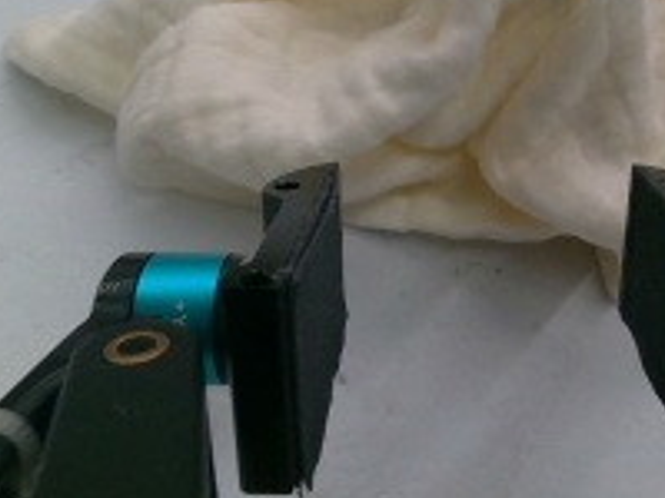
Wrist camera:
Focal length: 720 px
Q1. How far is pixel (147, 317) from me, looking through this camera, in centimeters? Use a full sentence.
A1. Measured from the camera, pixel (147, 317) is 8.1 cm away.

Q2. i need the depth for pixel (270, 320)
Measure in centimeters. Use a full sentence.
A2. Measured from the camera, pixel (270, 320) is 7.6 cm away.

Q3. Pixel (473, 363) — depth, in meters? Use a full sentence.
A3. Seen from the camera, pixel (473, 363) lies at a depth of 0.160 m.

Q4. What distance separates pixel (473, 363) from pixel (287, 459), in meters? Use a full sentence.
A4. Pixel (473, 363) and pixel (287, 459) are 0.087 m apart.

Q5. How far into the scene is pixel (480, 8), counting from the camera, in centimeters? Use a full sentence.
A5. From the lens, pixel (480, 8) is about 13.8 cm away.

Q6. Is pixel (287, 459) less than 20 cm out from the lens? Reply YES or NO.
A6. YES.

